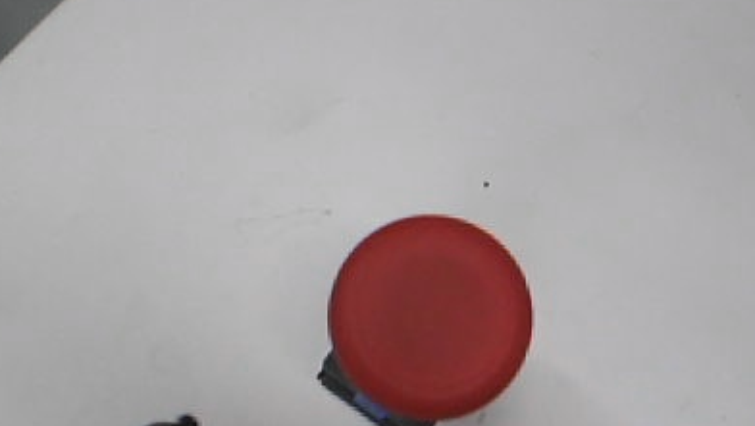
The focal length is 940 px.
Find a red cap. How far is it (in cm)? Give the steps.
Position in the image: (428, 309)
Opposite edges: (430, 216), (430, 419)
Apparent size = 419 - 216 = 203 px
True size: about 3.8 cm
Distance = focal length * true size / apparent size = 940 * 3.8 / 203 = 17.6 cm
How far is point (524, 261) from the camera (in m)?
0.256
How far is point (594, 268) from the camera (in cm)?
25.9
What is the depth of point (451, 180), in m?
0.258
